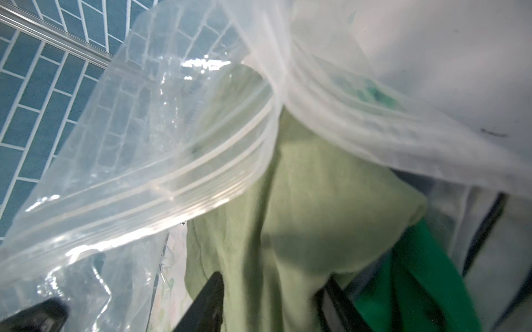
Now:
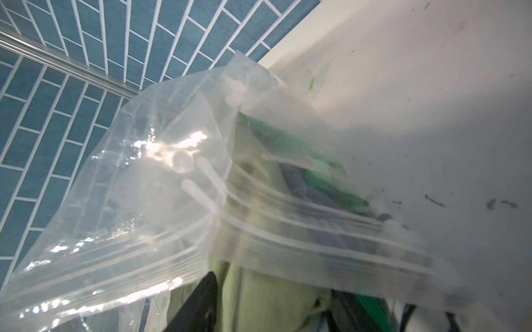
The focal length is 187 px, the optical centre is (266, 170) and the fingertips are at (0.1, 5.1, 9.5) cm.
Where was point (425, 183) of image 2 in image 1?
[481, 116]
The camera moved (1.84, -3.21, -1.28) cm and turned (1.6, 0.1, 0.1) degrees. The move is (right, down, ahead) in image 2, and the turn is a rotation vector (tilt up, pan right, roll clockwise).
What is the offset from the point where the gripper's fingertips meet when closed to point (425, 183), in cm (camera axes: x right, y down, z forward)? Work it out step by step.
Same point in image 1: (481, 116)
Lens distortion: small
With the camera's turn undone = (481, 116) rotated by (-1.6, -0.1, -0.1) degrees = (479, 121)
Parallax in y = 121 - 183 = -62 px
Pixels from centre = 121 - 170 = -49 px
Depth = (focal length · move down - pixels from centre · move ahead) / parallax = (187 · (-3.21) - (-49) · (-1.28)) / (-62) = (-600.27 - 62.72) / (-62) = -662.99 / (-62) = 10.7 cm
Right of the camera = (x - centre x) · depth / focal length = (425 - 266) · 10.7 / 187 = 9.1 cm
Down from the camera = (y - centre y) · depth / focal length = (183 - 170) · 10.7 / 187 = 0.7 cm
Offset = (right, down, depth) - fingertips = (9.1, 0.7, 10.7) - (0.1, 5.1, 9.5) = (9.0, -4.4, 1.2) cm
Between the fingers? no
